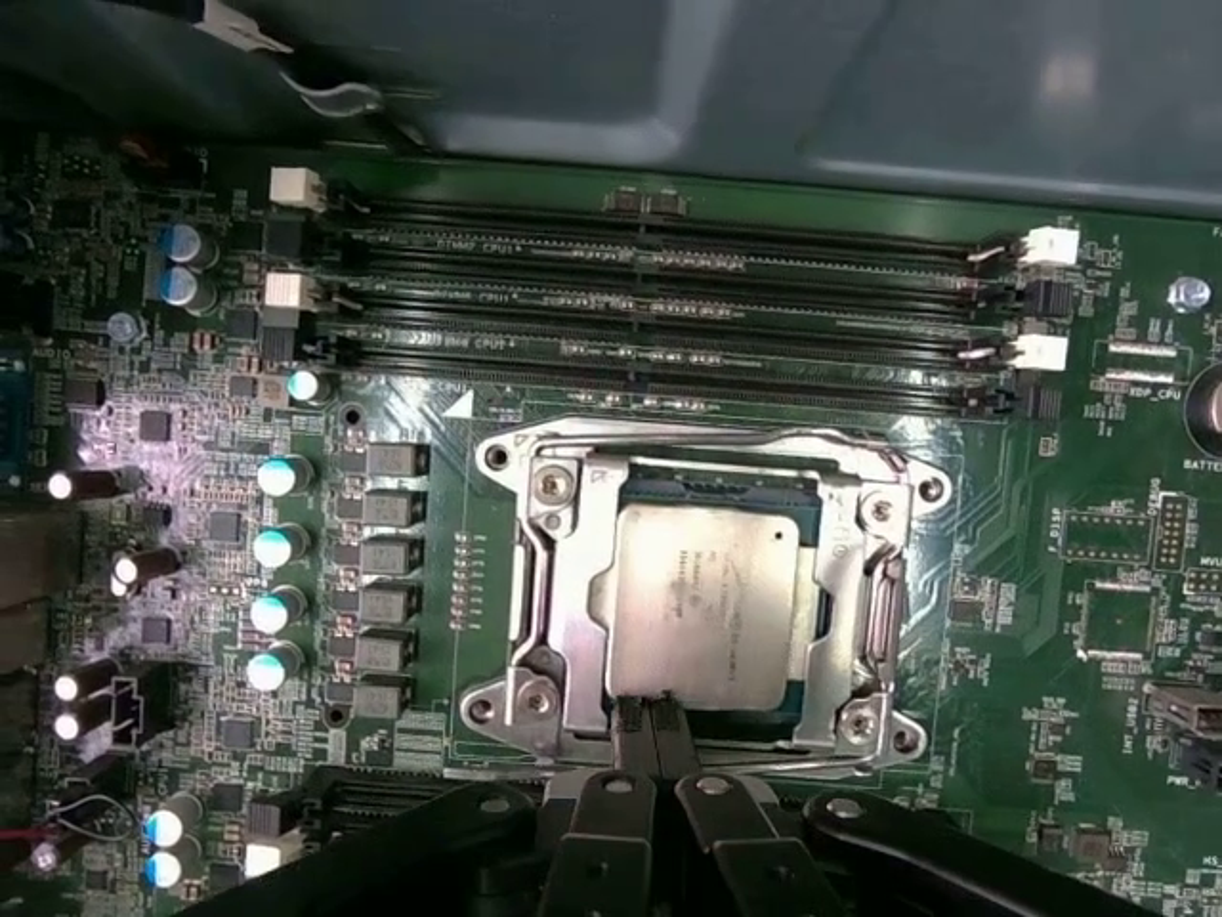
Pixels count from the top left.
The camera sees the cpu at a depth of 6 inches.
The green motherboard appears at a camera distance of 7 inches.
